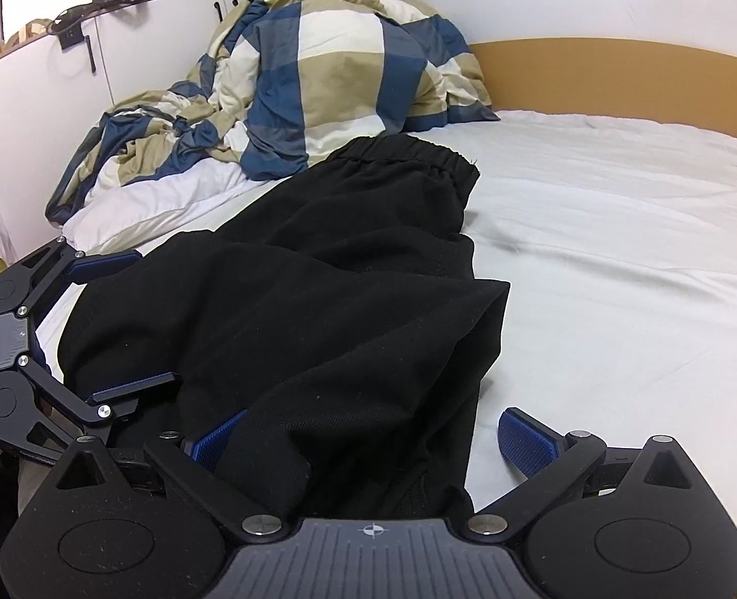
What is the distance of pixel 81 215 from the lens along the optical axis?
1.986 feet

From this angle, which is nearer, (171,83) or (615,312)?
(615,312)

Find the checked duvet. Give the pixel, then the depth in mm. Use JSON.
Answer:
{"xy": [329, 67], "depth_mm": 749}

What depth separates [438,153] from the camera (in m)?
0.309

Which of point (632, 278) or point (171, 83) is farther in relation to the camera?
point (171, 83)

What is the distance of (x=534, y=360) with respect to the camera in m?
0.198

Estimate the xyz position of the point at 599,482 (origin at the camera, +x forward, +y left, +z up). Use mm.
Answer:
(75, -58, -44)

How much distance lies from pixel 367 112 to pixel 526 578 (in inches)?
36.92

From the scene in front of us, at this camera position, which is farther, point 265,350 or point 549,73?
point 549,73

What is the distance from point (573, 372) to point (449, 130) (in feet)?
2.818

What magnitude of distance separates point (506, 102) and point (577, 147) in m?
0.483

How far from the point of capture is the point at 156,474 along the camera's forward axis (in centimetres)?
7.6

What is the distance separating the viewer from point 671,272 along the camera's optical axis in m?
0.232

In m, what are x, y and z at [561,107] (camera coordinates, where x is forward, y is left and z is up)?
(0.871, -0.523, 0.540)

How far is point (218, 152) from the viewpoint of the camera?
29.89 inches

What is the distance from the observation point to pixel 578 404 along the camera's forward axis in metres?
0.164

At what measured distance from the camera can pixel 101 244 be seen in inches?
20.71

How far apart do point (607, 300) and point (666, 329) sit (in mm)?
49

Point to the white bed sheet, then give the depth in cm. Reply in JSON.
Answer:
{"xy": [636, 261], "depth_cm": 26.0}
